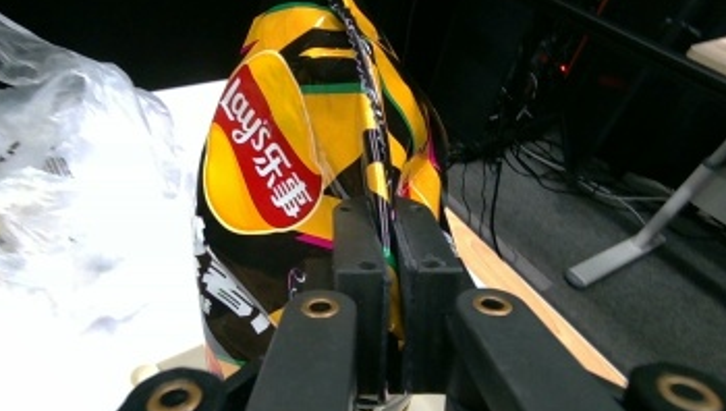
the point at (171, 79) camera distance: 1360 mm.
the point at (98, 237) camera distance: 338 mm.
the point at (40, 13) camera distance: 1023 mm.
the point at (722, 212) camera distance: 1440 mm.
the point at (249, 140) camera distance: 130 mm.
the point at (127, 115) camera distance: 378 mm.
